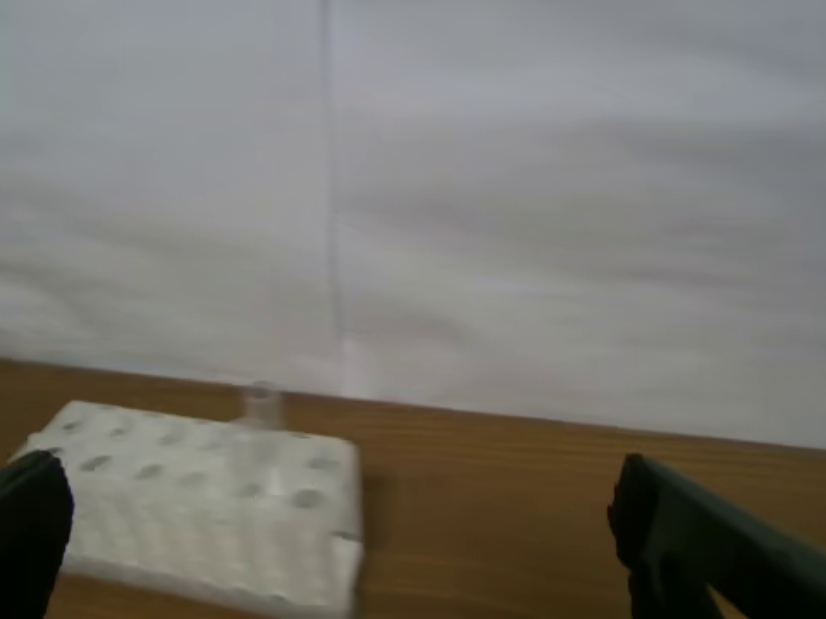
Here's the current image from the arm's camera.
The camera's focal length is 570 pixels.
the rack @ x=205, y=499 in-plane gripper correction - 70 millimeters to the left and 141 millimeters down.
